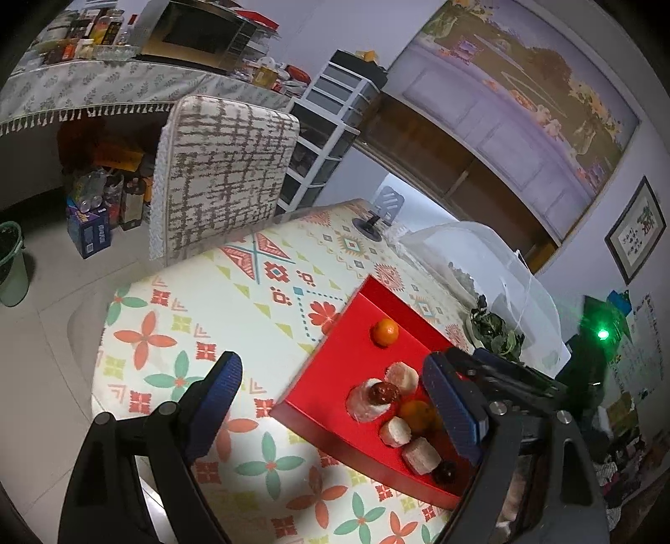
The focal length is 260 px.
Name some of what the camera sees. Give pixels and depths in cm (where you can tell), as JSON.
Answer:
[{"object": "red tray", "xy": [331, 377], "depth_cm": 23.9}, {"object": "white mesh food cover", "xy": [482, 260]}, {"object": "covered chair", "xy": [222, 176], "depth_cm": 46.5}]

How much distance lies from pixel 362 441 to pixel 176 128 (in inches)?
19.40

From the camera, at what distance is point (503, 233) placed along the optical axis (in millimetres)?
1398

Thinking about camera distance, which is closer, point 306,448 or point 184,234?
point 306,448

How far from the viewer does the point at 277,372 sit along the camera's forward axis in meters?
0.215

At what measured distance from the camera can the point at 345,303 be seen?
342 millimetres

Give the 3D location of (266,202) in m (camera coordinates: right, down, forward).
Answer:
(-0.185, -0.224, 0.673)

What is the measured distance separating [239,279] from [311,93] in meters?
1.448

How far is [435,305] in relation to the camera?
503 mm

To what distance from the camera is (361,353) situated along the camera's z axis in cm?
28.4

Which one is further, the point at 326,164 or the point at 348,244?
the point at 326,164

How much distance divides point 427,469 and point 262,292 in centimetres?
25.1

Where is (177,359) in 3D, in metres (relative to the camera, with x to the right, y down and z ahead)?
(-0.122, 0.059, 0.169)

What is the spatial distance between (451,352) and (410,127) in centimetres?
167.2

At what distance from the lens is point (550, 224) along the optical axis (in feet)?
3.745

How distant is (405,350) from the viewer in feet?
1.099

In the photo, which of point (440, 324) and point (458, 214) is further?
point (458, 214)

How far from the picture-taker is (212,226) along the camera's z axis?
1.687 ft
